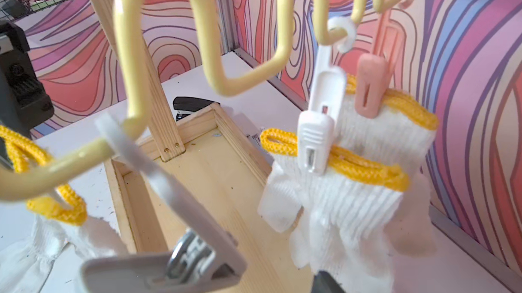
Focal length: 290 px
If the camera pans steadily, which direction, right or left, makes the orange clip at pixel x=378, y=63 drop out of view soonest?
left
Turn the image a quarter turn anticlockwise: which of the orange clip at pixel x=378, y=63 or the white clip at pixel x=318, y=120 is then nearer the left-hand edge?
the orange clip
For a grab at the centre of this view, which way would the grab be too far relative to the orange clip at pixel x=378, y=63, left or right?
left
